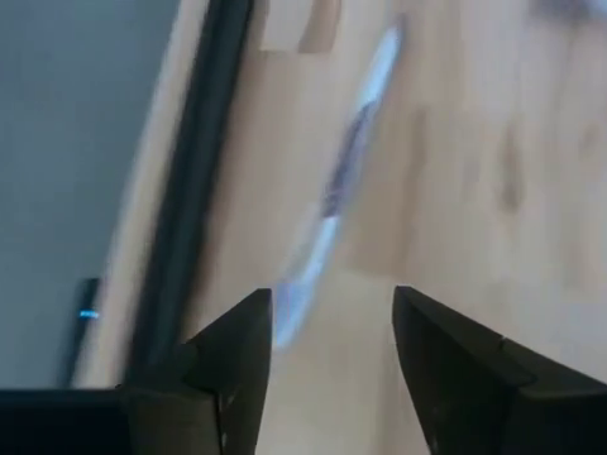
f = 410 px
The segment joining the surface at (320, 233) and the surface at (350, 110) has a length of 6.8 centimeters.
The estimated depth of the surface at (153, 326) from the camera is 18.2 centimeters.
As far as I can tell, the surface at (597, 223) is 19.2 centimeters from the camera.
In camera coordinates, the surface at (320, 233) has a depth of 19.8 centimeters.
